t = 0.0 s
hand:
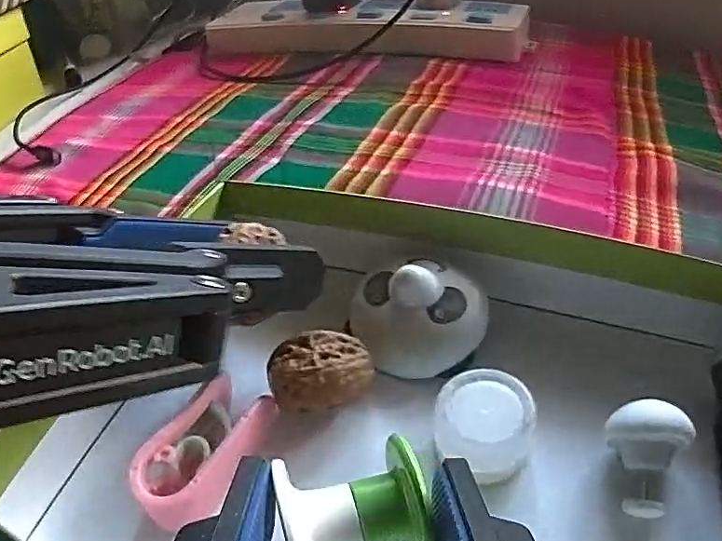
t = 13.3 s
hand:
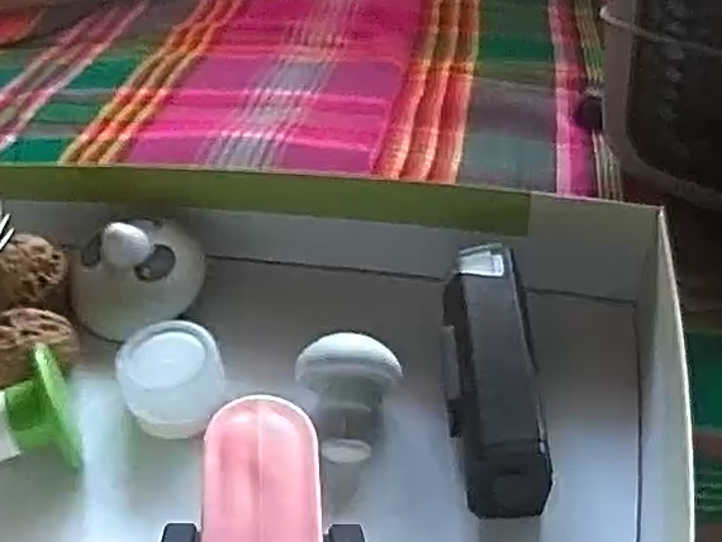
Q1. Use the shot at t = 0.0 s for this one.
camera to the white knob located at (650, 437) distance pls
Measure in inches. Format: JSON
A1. {"answer_in": 5.1}

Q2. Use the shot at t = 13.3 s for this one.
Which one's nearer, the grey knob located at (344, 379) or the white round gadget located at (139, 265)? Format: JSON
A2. {"answer": "grey knob"}

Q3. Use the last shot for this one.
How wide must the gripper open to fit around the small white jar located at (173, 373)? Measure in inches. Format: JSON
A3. {"answer_in": 1.1}

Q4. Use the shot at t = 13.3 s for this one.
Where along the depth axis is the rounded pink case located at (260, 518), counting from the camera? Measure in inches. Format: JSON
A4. {"answer_in": 4.3}

